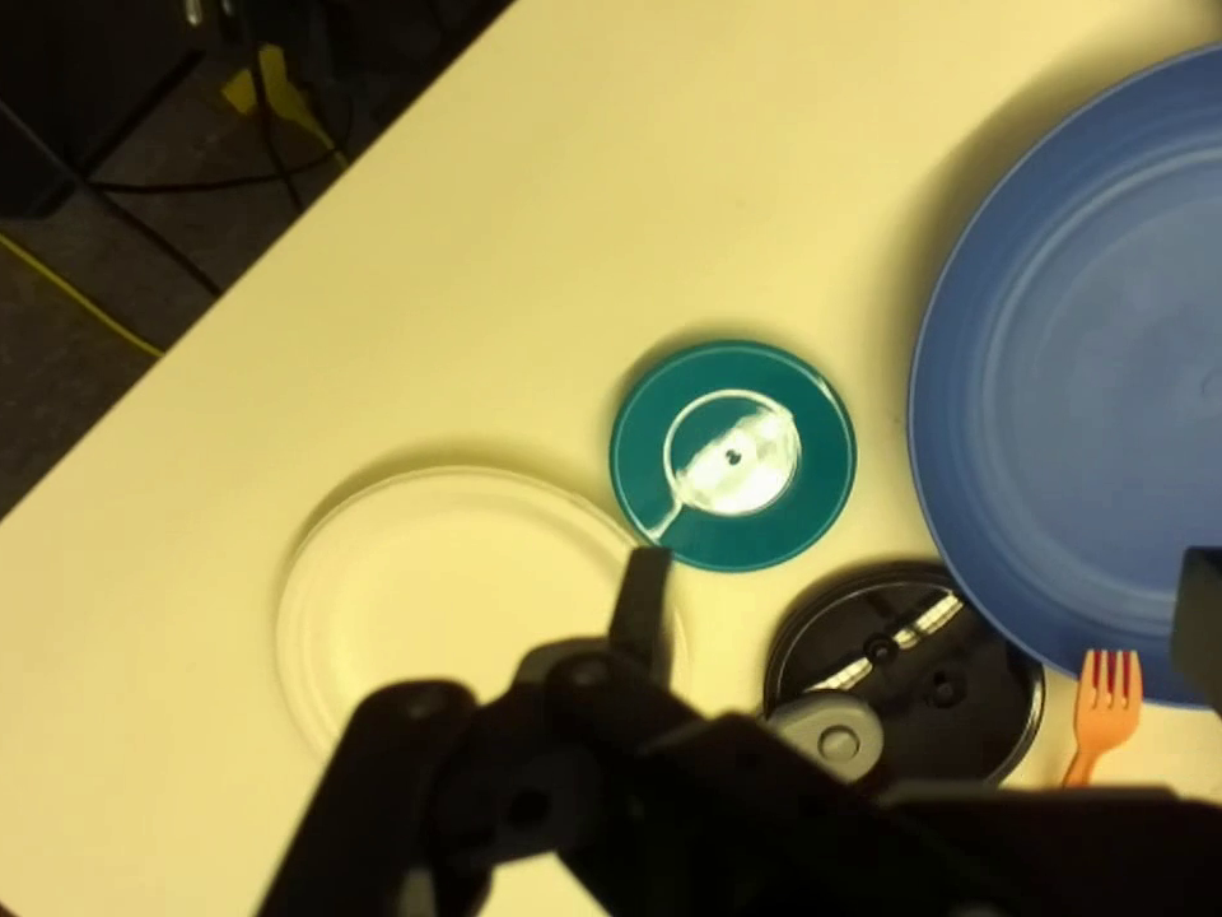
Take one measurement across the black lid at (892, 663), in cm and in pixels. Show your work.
Actual span ≈ 12.2 cm
Edges: (797, 608), (1029, 743)
Span in the image = sqrt((1029 - 797)^2 + (743 - 608)^2) = 268 px
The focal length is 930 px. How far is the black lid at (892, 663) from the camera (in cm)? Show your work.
Distance from the camera = focal length * actual span / span in the image = 930 * 12.2 / 268 = 42.3 cm
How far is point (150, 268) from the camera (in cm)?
122.1
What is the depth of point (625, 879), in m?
0.10
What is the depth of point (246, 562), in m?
0.41
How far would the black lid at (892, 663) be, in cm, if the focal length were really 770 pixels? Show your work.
Distance from the camera = focal length * actual span / span in the image = 770 * 12.2 / 268 = 35.1 cm
